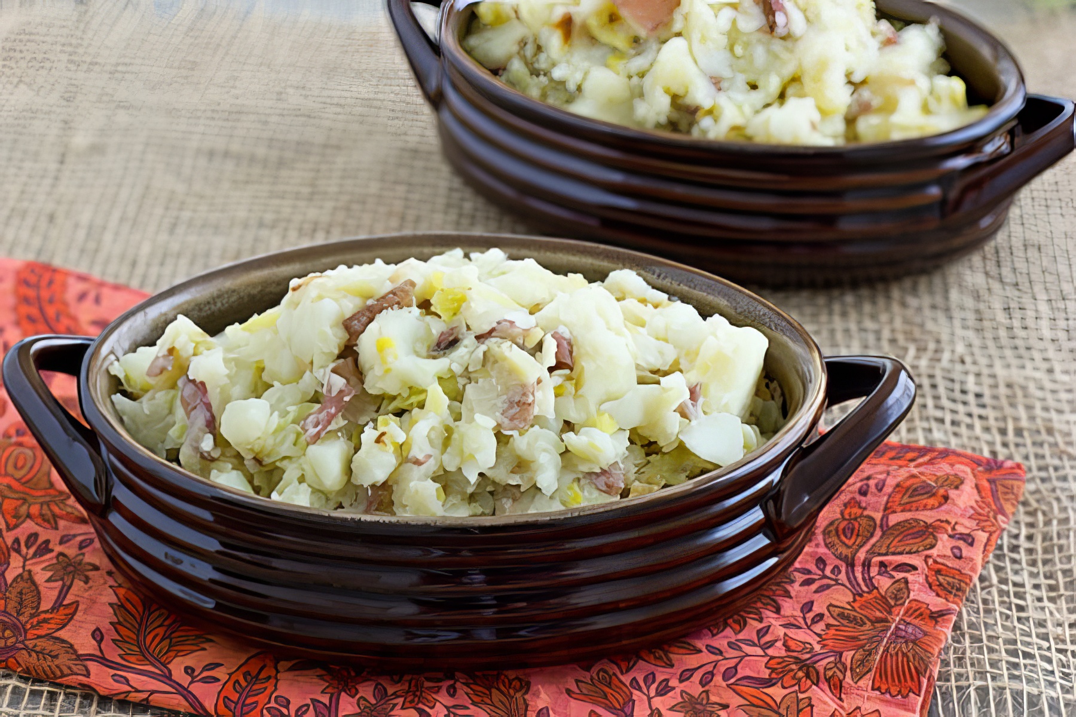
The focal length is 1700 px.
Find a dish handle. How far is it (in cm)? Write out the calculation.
Position in the image: (843, 438)
Endpoints: (776, 536), (894, 360)
Size in pixels = sqrt((894 - 776)^2 + (536 - 360)^2) = 212 px
Real size ≈ 4.7 cm
Distance = focal length * real size / size in pixels = 1700 * 4.7 / 212 = 37.7 cm
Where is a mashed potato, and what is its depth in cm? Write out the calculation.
Position in the image: (453, 389)
Endpoints: (114, 395), (776, 389)
Size in pixels = sqrt((776 - 114)^2 + (395 - 389)^2) = 662 px
Real size ≈ 14.9 cm
Distance = focal length * real size / size in pixels = 1700 * 14.9 / 662 = 38.3 cm
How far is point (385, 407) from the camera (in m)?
0.381
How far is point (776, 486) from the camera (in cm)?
37.5
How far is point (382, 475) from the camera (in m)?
0.365
